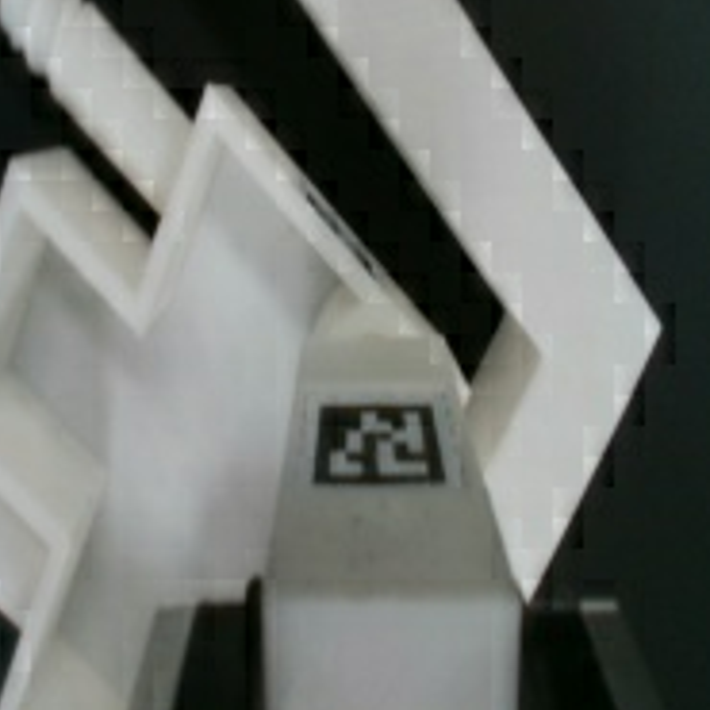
Q1. Q: distance between the spot at column 650, row 166 and the spot at column 86, row 424?
A: 94.0 cm
B: 51.7 cm
C: 28.5 cm
D: 15.7 cm
A1. D

Q2. Distance from the spot at column 163, row 262 to the diagonal bar at column 447, row 136?
A: 2.2 cm
B: 6.5 cm
C: 3.8 cm
A2. B

Q3. Say the depth of the diagonal bar at column 447, row 136.
A: 13.0 cm
B: 6.5 cm
A3. A

Q4. Pick the farther one: the spot at column 78, row 209 or the spot at column 163, row 316.
A: the spot at column 163, row 316
B: the spot at column 78, row 209
A4. A

